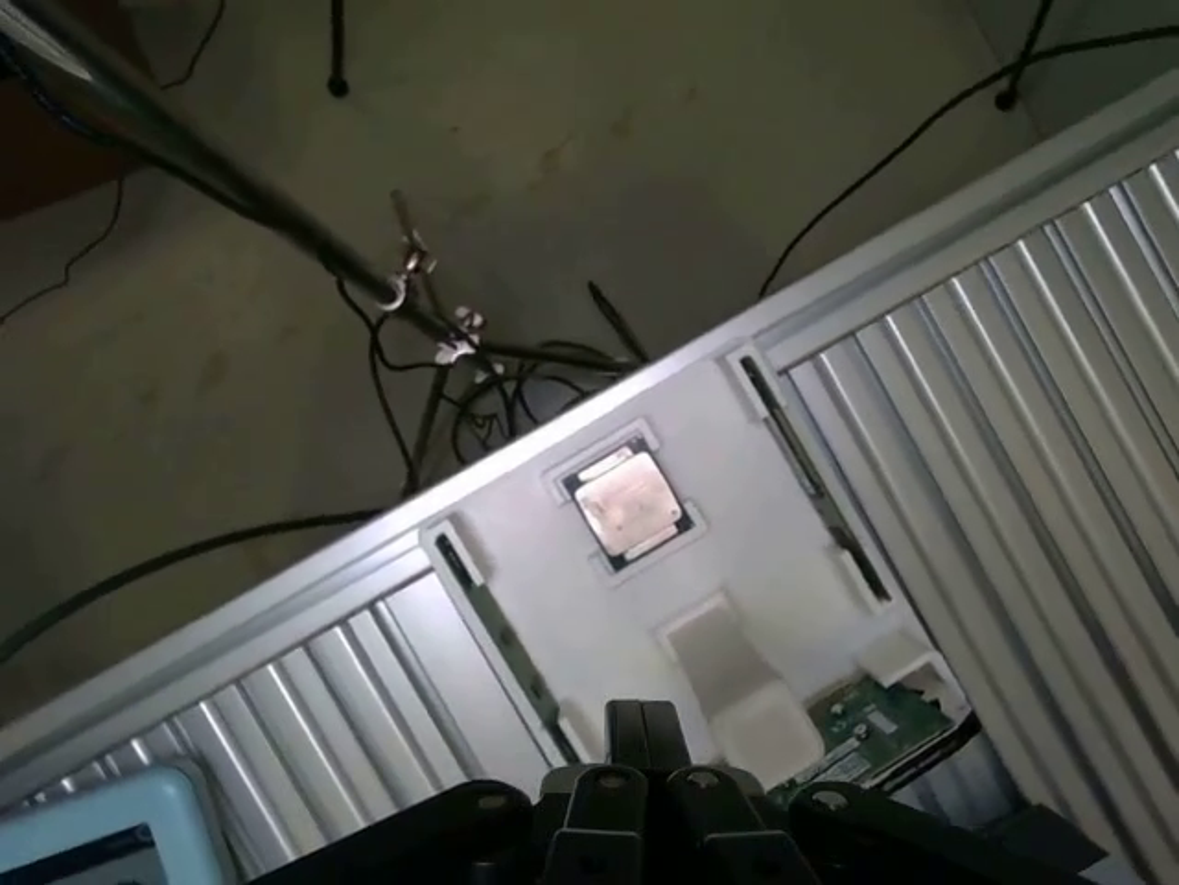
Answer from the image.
Quick check: width of the processor chip?
4.2cm
please estimate depth for the processor chip
35.1cm
Distance of the small green board from the lens?
32.0cm
